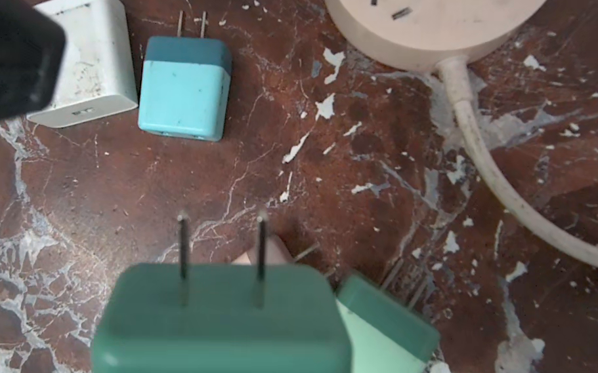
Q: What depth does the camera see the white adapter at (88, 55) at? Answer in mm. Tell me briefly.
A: 203 mm, roughly.
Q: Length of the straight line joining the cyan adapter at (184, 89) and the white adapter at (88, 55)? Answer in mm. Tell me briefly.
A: 53 mm
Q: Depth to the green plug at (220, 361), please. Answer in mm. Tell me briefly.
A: 67 mm or so.
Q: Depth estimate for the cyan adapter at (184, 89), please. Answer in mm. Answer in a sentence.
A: It's 205 mm away.
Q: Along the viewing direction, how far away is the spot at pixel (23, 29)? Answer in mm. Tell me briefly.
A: 59 mm from the camera.
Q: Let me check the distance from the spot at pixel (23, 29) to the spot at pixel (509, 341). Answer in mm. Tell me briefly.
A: Approximately 226 mm.
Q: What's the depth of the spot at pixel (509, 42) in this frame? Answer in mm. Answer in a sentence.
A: It's about 228 mm away.
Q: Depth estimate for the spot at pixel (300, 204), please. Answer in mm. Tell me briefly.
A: About 228 mm.
